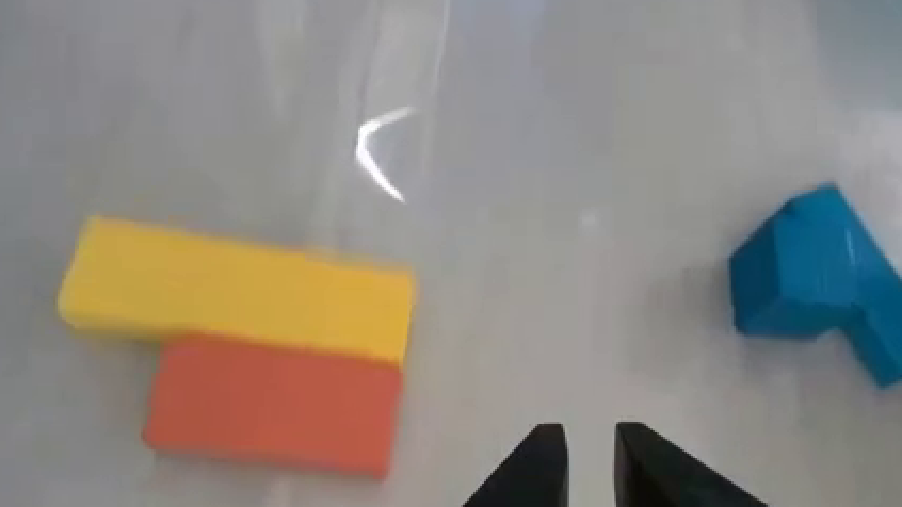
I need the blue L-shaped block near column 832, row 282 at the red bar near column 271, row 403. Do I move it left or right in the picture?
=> Left.
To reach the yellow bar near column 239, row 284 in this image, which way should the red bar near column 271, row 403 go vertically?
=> Up.
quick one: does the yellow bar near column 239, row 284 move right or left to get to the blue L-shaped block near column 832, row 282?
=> Right.
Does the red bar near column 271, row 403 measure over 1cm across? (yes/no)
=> Yes.
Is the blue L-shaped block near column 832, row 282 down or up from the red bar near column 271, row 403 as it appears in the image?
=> Up.
